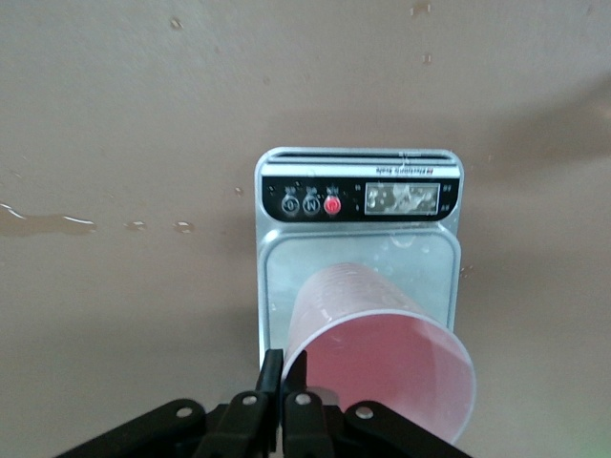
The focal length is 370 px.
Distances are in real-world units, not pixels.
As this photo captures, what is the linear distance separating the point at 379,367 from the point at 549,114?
231 millimetres

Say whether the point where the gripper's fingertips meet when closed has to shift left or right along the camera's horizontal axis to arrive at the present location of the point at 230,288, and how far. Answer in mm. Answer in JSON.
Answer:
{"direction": "left", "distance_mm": 51}

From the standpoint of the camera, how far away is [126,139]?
0.253 meters

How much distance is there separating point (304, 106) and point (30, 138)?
186 mm

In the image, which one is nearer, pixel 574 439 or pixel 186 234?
pixel 186 234

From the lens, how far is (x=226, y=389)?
0.317 metres

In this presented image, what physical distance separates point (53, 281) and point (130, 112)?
0.140 meters

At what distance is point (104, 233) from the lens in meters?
0.269

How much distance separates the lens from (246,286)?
0.292m

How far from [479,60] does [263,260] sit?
0.208 metres

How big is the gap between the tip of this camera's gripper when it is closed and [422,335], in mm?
70

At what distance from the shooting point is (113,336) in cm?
29.2

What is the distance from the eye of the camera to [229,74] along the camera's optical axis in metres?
0.248

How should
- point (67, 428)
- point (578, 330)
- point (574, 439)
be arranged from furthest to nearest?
point (574, 439) → point (578, 330) → point (67, 428)

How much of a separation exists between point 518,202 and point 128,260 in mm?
308

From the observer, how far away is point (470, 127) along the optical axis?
27.5 centimetres

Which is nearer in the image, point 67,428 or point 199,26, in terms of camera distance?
point 199,26

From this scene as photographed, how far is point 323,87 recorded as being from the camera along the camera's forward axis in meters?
0.256

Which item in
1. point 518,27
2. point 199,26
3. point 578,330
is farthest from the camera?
point 578,330

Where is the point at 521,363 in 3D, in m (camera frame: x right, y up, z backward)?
(0.198, -0.121, -0.341)

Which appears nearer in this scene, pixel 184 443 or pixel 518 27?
pixel 184 443

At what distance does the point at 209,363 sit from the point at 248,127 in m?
0.193

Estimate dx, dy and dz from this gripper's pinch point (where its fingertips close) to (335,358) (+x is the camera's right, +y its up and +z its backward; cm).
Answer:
(2.6, -1.0, -5.0)

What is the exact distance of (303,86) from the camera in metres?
0.255

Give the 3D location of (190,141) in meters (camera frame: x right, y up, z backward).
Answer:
(-0.082, 0.064, -0.257)

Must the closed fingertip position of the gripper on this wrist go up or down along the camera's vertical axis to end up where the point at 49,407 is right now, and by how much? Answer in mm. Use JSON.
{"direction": "down", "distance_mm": 83}

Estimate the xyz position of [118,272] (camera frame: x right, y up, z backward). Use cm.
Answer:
(-14.3, -3.0, -27.8)
